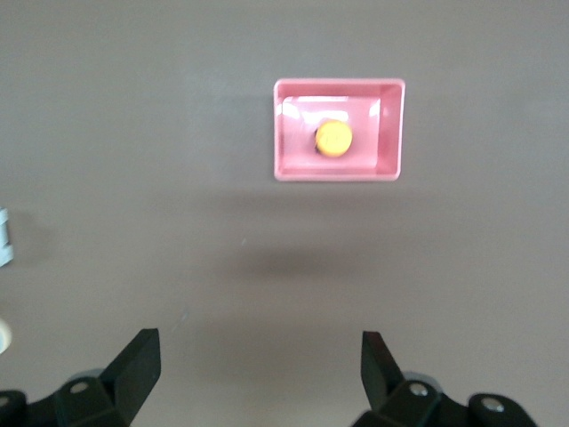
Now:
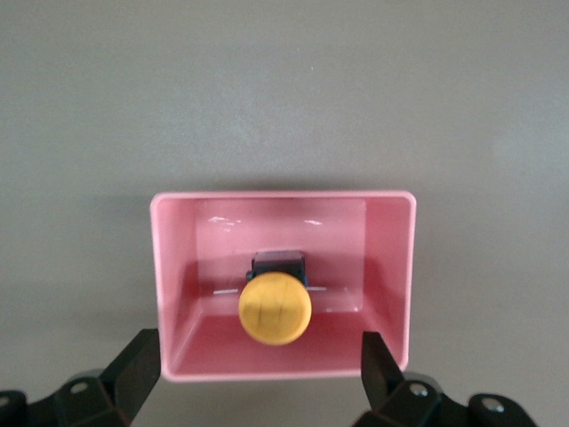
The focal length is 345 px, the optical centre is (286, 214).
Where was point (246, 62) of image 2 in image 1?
[313, 17]
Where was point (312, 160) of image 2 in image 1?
[349, 74]
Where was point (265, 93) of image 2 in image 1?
[323, 35]
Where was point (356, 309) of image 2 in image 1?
[373, 163]
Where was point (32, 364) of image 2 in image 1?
[189, 195]
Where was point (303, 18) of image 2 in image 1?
out of view
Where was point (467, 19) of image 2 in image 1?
out of view
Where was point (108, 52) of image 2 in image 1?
[237, 13]
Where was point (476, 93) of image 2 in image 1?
[447, 32]
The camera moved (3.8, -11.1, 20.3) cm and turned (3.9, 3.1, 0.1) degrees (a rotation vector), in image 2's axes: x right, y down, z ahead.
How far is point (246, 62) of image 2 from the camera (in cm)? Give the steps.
In image 1: (313, 17)
Lens distortion: small
Corrected for the turn = (313, 17) rotated by (-3.9, -3.1, -0.1) degrees = (293, 47)
Disparity in x = 293 - 246 = 47 px
Pixels from centre = 293 - 286 = 7 px
Depth = (focal length * move right - pixels from centre * move ahead) / disparity = (345 * 3.8 - 7 * 20.3) / 47 = (1311 - 142.1) / 47 = 1168.9 / 47 = 24.9 cm
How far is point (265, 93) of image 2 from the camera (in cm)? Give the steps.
In image 1: (323, 35)
Lens distortion: small
Corrected for the turn = (323, 35) rotated by (-3.9, -3.1, -0.1) degrees = (303, 64)
Disparity in x = 303 - 265 = 38 px
Pixels from centre = 303 - 286 = 17 px
Depth = (focal length * move right - pixels from centre * move ahead) / disparity = (345 * 3.8 - 17 * 20.3) / 38 = (1311 - 345.1) / 38 = 965.9 / 38 = 25.4 cm
